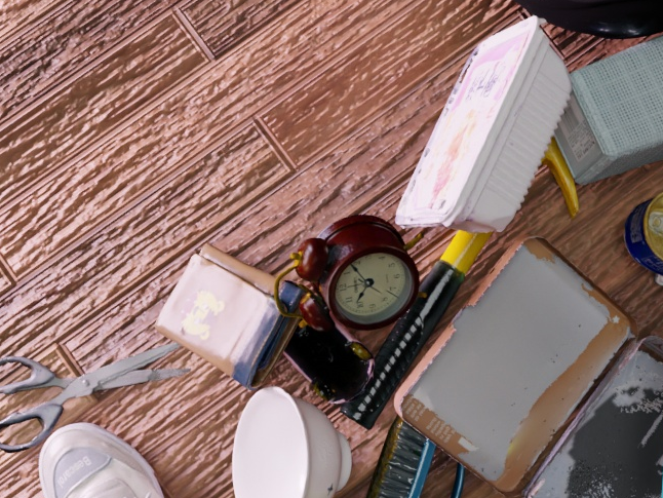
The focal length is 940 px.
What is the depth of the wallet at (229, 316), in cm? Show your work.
Edge pixels: (179, 278), (288, 341)
Real span ≈ 10.3 cm
Span in the image = sqrt((288 - 179)^2 + (341 - 278)^2) = 126 px
Depth = focal length * real span / span in the image = 940 * 10.3 / 126 = 76.8 cm
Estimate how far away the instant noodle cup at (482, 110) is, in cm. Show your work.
Edge pixels: (534, 16), (433, 227)
Real span ≈ 18.4 cm
Span in the image = sqrt((534 - 433)^2 + (227 - 16)^2) = 234 px
Depth = focal length * real span / span in the image = 940 * 18.4 / 234 = 73.9 cm
